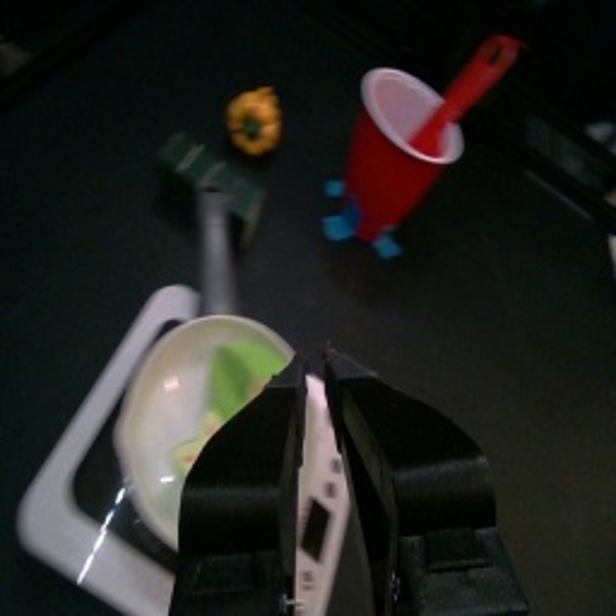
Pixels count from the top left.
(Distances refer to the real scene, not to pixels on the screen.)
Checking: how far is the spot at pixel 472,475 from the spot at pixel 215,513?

Straight line: 0.049 m.

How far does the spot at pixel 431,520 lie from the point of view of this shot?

Estimated at 0.071 m.

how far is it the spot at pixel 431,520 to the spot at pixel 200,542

Looks like 0.043 m.

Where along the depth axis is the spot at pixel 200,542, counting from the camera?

Depth: 0.069 m.

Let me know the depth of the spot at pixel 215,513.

I'd say 0.070 m.

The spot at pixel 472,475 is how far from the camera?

Close to 0.072 m.

